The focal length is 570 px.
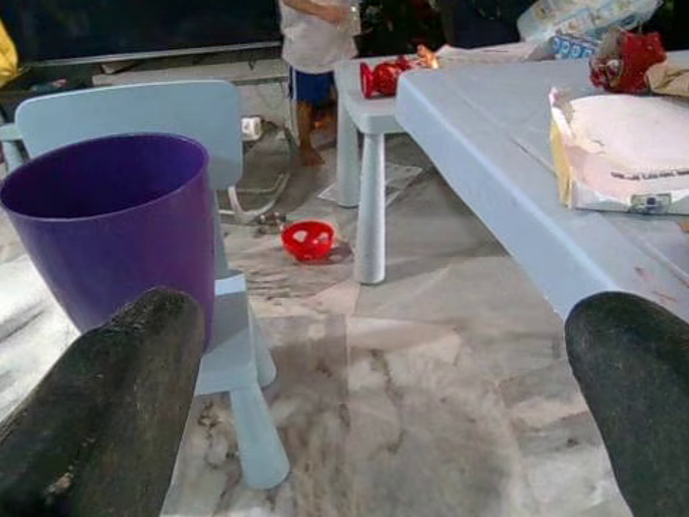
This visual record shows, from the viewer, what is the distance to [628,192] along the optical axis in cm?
32.9

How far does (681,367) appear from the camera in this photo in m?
0.073

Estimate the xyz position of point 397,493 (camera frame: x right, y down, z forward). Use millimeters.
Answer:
(94, 428, 1036)

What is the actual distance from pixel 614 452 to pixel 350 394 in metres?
1.180

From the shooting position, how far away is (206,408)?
1.228 m

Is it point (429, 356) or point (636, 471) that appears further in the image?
point (429, 356)

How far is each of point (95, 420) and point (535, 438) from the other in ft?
3.894

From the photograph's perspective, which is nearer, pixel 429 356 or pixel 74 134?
pixel 74 134

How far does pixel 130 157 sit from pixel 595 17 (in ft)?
5.241

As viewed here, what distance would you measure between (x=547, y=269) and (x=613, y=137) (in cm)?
12.8

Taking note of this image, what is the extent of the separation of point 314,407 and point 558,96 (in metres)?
0.921

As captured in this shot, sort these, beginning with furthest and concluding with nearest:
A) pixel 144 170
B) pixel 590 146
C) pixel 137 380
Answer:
pixel 144 170 → pixel 590 146 → pixel 137 380

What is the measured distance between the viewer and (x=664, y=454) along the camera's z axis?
0.076 metres

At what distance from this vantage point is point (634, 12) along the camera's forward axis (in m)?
1.837

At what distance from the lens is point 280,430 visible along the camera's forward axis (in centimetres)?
117.1

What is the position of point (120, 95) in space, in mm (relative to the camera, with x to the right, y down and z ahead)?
(-384, -279, 976)

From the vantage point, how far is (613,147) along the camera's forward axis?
383 millimetres

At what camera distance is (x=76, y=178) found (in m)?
0.900

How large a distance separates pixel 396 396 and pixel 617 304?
1.177 meters

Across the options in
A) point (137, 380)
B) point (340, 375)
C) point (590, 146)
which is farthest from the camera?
point (340, 375)

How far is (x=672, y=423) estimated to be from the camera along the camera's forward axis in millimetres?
73

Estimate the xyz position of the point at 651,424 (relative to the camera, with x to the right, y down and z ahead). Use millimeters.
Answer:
(42, 23, 78)
